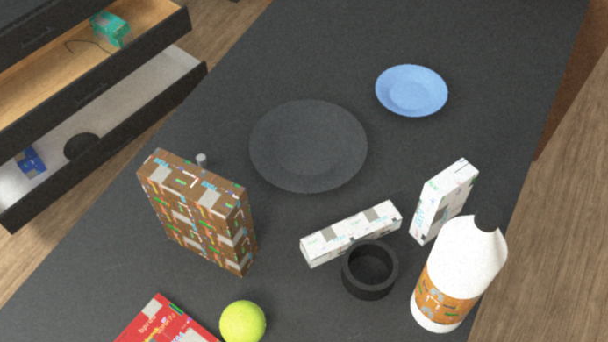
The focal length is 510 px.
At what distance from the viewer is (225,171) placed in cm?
103.4

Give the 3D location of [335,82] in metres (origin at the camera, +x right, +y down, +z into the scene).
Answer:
(0.072, -0.202, 1.171)

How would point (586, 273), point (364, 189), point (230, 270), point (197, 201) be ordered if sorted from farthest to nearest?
point (586, 273) → point (364, 189) → point (230, 270) → point (197, 201)

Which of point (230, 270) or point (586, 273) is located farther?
point (586, 273)

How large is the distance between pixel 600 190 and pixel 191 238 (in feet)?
5.021

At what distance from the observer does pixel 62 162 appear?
68.63 inches

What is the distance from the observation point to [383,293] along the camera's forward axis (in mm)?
860

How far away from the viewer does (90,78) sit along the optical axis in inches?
60.83

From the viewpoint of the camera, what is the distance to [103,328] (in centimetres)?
85.3

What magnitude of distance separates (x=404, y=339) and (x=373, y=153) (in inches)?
15.00

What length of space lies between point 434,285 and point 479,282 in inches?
2.96

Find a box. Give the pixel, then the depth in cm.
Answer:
[349, 233], 90.7 cm

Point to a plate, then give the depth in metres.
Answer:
[411,90], 1.147 metres

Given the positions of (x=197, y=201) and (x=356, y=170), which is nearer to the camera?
(x=197, y=201)

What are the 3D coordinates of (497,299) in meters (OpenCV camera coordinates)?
(0.590, 0.393, 1.585)

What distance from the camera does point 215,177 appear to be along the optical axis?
760 mm

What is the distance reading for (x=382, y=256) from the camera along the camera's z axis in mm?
902

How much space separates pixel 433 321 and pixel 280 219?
329 mm

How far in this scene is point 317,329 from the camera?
850 millimetres
